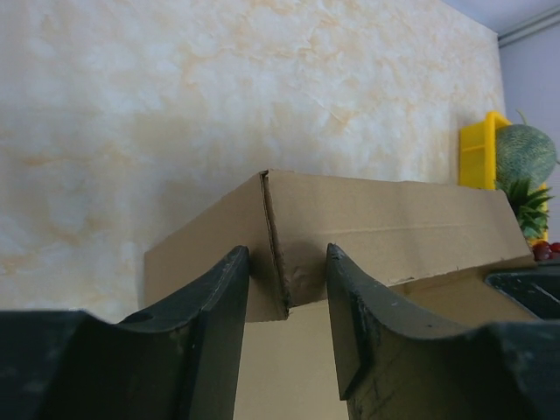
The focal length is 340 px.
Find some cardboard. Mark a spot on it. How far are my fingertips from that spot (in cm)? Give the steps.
Where the fingertips would meet: pixel (286, 254), depth ≈ 14.9 cm
Cardboard: pixel (409, 232), depth ≈ 19.4 cm
Ahead = object depth - fingertip depth = 19.4 - 14.9 = 4.5 cm
Right of the fingertips ≈ 7.0 cm
Down from the fingertips ≈ -0.7 cm
Distance = sqrt(ahead^2 + right^2 + down^2) = sqrt(4.5^2 + 7.0^2 + (-0.7)^2) = 8.4 cm
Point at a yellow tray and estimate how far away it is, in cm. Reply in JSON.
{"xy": [477, 137], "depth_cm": 58.0}
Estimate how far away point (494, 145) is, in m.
0.556
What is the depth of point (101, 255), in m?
0.262
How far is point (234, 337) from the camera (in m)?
0.108
